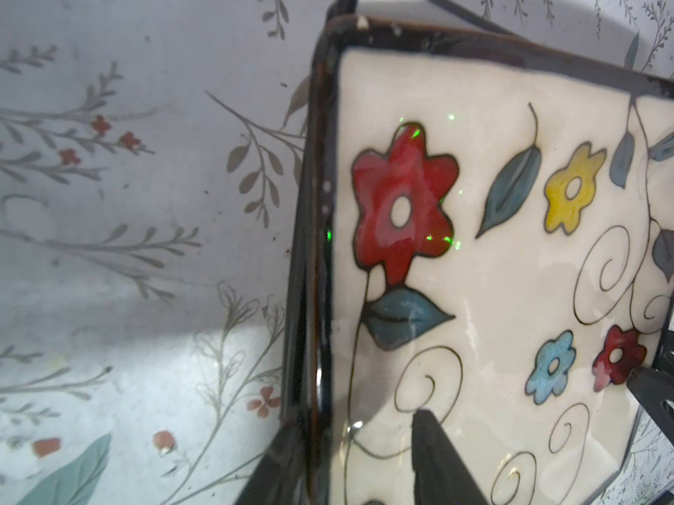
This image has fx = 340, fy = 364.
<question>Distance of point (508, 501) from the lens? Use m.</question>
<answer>About 0.166 metres</answer>
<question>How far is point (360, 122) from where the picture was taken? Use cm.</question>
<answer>About 7.3 centimetres</answer>
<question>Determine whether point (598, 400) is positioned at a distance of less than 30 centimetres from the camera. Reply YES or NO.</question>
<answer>YES</answer>
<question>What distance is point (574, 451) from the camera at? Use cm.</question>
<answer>About 18.5 centimetres</answer>
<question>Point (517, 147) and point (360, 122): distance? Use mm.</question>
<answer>About 59 millimetres</answer>
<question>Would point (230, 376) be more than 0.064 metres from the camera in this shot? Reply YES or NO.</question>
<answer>YES</answer>
